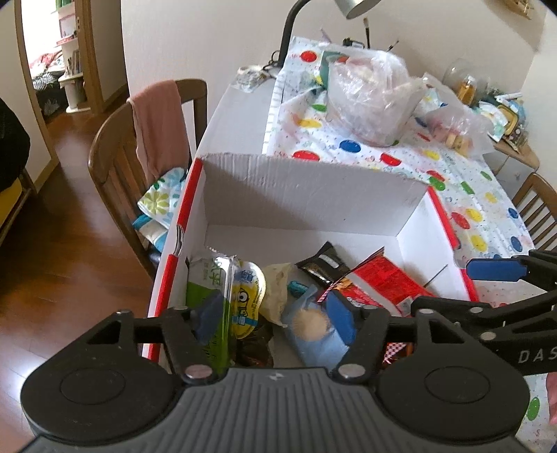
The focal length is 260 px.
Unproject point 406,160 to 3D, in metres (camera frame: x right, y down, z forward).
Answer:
(0.282, -0.155, 0.502)

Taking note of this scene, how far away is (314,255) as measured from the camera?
320 millimetres

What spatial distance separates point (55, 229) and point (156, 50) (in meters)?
1.139

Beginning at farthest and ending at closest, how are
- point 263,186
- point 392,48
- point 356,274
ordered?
point 392,48 → point 263,186 → point 356,274

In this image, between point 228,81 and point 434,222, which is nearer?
point 434,222

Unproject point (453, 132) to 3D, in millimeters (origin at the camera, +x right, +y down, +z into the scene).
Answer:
(494, -277, 566)

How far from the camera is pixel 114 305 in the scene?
95.0 cm

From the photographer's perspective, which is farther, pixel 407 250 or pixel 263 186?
pixel 407 250

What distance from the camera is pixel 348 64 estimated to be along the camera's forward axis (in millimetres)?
457

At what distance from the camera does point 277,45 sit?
747 millimetres

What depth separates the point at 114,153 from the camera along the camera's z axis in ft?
1.516

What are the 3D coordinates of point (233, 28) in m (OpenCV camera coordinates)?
(-0.150, -0.712, 0.699)

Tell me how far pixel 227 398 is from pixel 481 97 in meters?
1.300

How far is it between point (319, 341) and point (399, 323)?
163 mm

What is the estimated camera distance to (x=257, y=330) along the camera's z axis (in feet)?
0.724

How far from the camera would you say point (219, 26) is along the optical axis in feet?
2.266

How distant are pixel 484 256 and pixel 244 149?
49.0cm

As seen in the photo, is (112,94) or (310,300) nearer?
(310,300)

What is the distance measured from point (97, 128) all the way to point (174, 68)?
63.08 inches

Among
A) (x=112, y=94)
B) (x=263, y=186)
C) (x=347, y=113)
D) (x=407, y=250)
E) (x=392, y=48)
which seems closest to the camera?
(x=263, y=186)

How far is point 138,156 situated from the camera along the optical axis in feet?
1.867

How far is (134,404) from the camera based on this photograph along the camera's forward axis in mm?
43

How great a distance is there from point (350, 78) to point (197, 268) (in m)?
0.461
